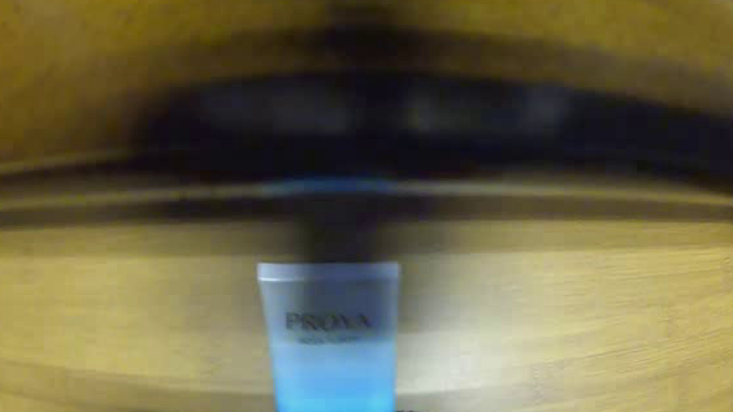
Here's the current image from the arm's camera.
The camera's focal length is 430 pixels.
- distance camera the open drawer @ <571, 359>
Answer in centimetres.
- 13.8 centimetres from the camera.
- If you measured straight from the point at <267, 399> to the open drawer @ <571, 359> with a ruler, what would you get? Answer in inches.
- Just about 4.5 inches.
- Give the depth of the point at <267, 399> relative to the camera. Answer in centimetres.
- Maybe 12.9 centimetres.
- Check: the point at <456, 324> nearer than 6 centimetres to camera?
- No
